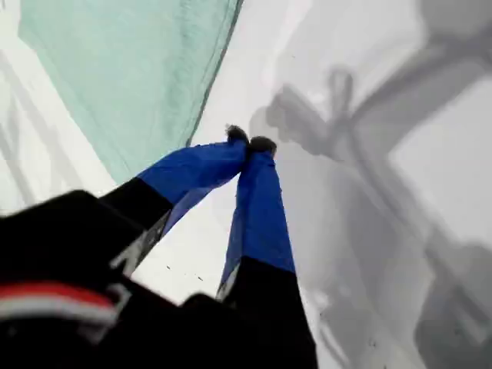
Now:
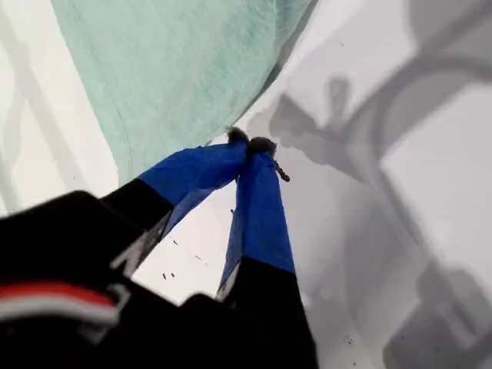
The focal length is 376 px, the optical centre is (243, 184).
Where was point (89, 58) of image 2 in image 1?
[99, 128]
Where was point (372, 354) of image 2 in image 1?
[397, 352]
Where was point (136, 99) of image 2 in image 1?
[140, 153]
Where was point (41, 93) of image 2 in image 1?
[67, 171]
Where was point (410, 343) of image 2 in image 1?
[430, 330]
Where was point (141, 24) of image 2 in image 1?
[132, 87]
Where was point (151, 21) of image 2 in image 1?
[139, 83]
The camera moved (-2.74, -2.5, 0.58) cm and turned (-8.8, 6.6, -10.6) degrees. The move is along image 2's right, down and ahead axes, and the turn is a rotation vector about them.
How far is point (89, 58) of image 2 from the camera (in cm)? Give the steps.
In image 1: (99, 128)
Lens distortion: small
Without the rotation = (99, 128) rotated by (8.8, -6.6, 10.6) degrees = (59, 30)
Disparity in x = 59 - 89 = -30 px
Pixels from centre = 59 - 243 = -184 px
Depth = (focal length · move right - pixels from centre · move ahead) / disparity = (376 · (-2.74) - (-184) · 0.58) / (-30) = (-1030.24 - (-106.72)) / (-30) = -923.52 / (-30) = 30.8 cm
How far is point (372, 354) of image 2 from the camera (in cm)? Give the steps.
In image 1: (397, 352)
Lens distortion: small
Without the rotation = (397, 352) rotated by (8.8, -6.6, 10.6) degrees = (317, 302)
Disparity in x = 317 - 372 = -55 px
Pixels from centre = 317 - 243 = 74 px
Depth = (focal length · move right - pixels from centre · move ahead) / disparity = (376 · (-2.74) - 74 · 0.58) / (-55) = (-1030.24 - 42.92) / (-55) = -1073.16 / (-55) = 19.5 cm
